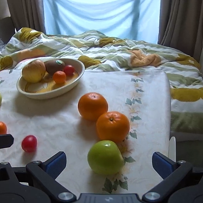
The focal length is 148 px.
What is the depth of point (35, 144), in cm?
23.6
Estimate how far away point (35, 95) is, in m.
0.301
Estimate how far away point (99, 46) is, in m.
1.092
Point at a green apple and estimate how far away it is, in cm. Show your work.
Pixel: (106, 157)
Edge pixels: (96, 142), (112, 175)
Apparent size = sqrt((112 - 96)**2 + (175 - 142)**2) = 37 px
Real size ~ 5.1 cm
Depth = focal length * real size / apparent size = 148 * 5.1 / 37 = 20.4 cm
